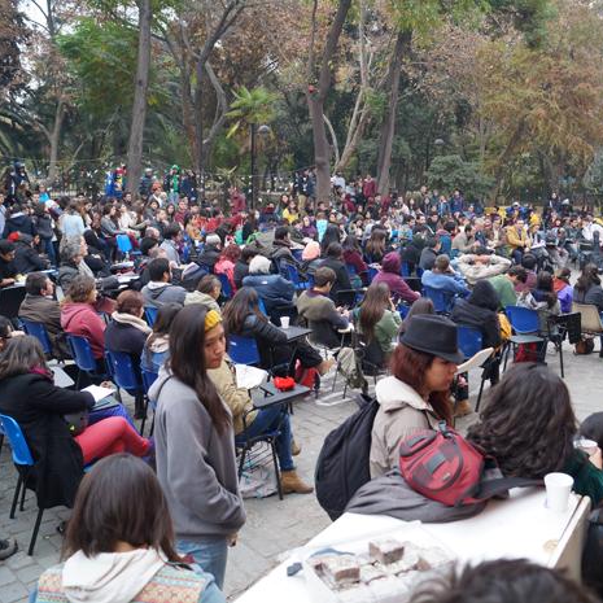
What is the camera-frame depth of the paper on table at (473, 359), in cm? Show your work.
Opposite edges: (457, 373), (493, 348)
True span parallel to the image plane ~ 31.6 cm
Apparent span = sqrt((493 - 457)**2 + (373 - 348)**2) = 44 px
Focal length ~ 730 px
Depth = focal length * true span / apparent span = 730 * 31.6 / 44 = 524.3 cm
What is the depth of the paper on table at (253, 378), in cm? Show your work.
Opposite edges: (235, 376), (268, 376)
True span parallel to the image plane ~ 23.1 cm
Apparent span = 268 - 235 = 33 px
Depth = focal length * true span / apparent span = 730 * 23.1 / 33 = 511.0 cm
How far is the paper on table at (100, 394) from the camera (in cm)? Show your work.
Opposite edges: (81, 389), (111, 395)
True span parallel to the image plane ~ 21.1 cm
Apparent span = sqrt((111 - 81)**2 + (395 - 389)**2) = 31 px
Depth = focal length * true span / apparent span = 730 * 21.1 / 31 = 496.9 cm
